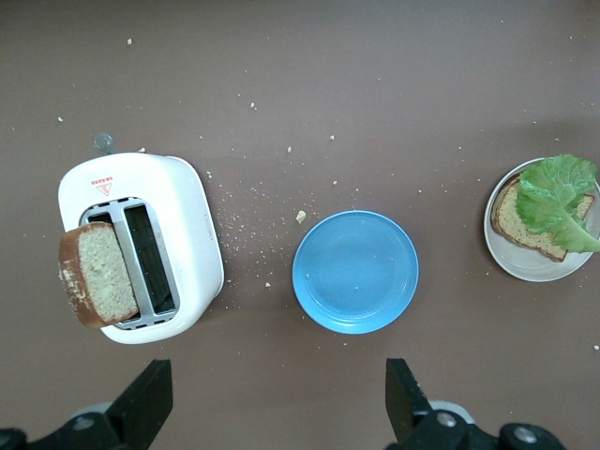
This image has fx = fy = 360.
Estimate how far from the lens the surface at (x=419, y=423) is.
~10.5 cm
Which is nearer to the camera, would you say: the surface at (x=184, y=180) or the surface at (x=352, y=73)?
the surface at (x=184, y=180)
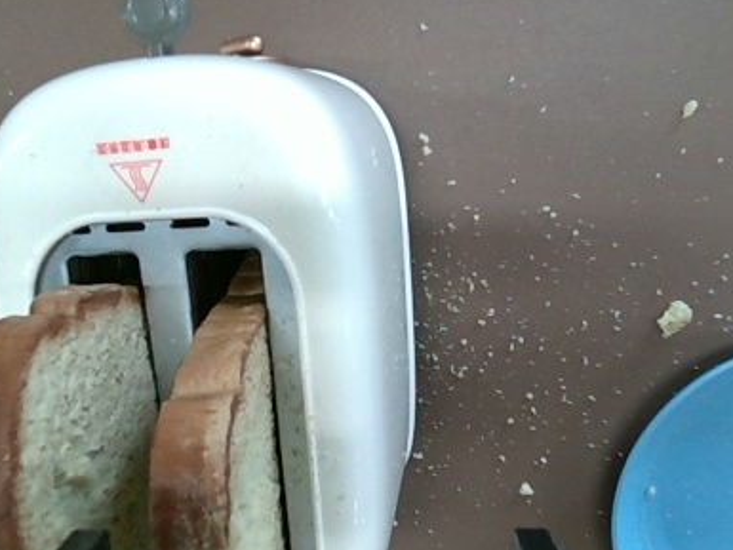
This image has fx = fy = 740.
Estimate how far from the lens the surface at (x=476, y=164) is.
~37.6 cm
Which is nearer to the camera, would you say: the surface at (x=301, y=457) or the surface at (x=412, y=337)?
the surface at (x=301, y=457)
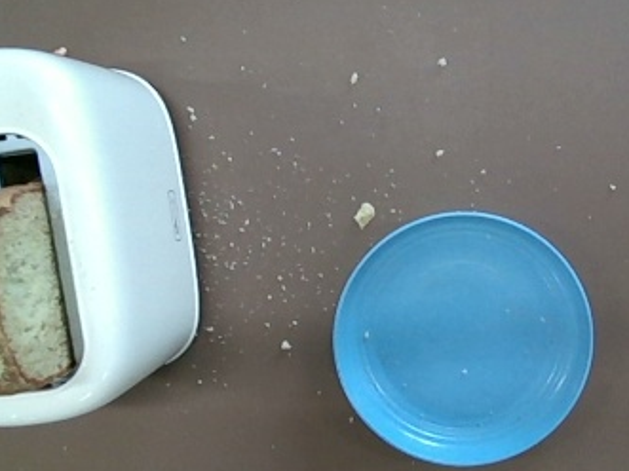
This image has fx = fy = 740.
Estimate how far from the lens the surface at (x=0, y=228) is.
~38.8 cm
